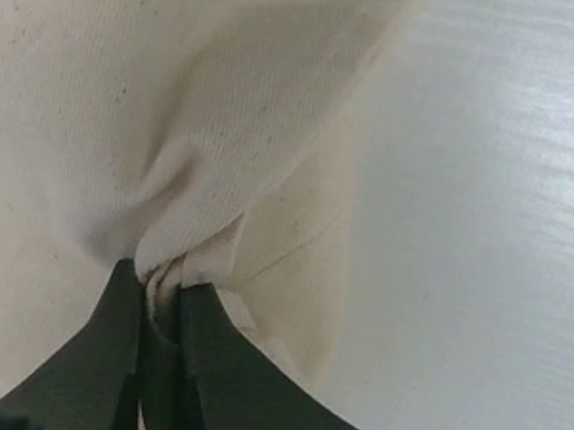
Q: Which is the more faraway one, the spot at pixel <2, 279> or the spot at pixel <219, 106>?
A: The spot at pixel <2, 279> is further.
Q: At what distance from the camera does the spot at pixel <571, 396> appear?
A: I'd estimate 19.6 centimetres.
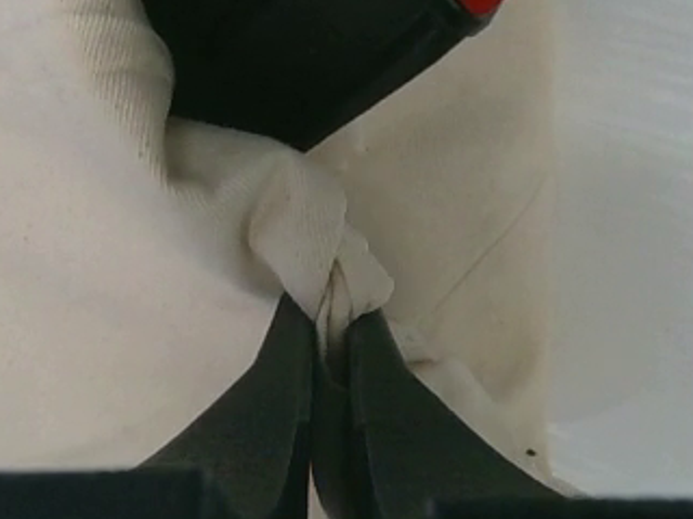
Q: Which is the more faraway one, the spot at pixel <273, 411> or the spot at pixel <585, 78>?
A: The spot at pixel <585, 78> is further.
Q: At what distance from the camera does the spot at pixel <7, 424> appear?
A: I'd estimate 24.4 centimetres.
